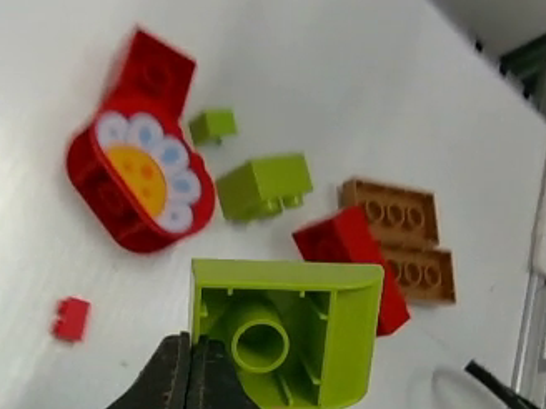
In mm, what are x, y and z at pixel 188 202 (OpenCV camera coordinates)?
(-34, -1, 265)

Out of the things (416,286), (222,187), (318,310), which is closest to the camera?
(318,310)

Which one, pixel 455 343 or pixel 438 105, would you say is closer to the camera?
pixel 455 343

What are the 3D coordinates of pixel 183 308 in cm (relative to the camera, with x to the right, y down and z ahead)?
(-4.0, 4.6, 28.5)

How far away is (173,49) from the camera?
0.963 feet

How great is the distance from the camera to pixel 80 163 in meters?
0.260

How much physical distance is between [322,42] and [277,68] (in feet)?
0.139

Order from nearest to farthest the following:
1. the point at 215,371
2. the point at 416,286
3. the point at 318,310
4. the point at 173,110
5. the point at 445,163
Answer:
the point at 215,371
the point at 318,310
the point at 173,110
the point at 416,286
the point at 445,163

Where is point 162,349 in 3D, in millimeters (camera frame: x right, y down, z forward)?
(-23, 30, 133)

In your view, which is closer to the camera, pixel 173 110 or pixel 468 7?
pixel 173 110

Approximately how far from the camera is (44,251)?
10.03 inches

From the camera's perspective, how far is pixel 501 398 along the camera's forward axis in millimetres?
364

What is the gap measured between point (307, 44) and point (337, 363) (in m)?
0.265

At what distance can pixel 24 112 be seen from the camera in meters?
0.267

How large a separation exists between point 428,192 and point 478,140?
72 millimetres

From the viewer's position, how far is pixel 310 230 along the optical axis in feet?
1.066

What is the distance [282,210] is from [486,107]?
22.5cm

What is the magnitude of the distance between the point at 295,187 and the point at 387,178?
10.3 cm

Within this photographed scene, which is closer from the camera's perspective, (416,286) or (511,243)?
(416,286)

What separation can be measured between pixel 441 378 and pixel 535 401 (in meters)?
0.070

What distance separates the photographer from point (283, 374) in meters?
0.147

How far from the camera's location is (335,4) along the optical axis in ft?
1.327

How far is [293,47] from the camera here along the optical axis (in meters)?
0.373
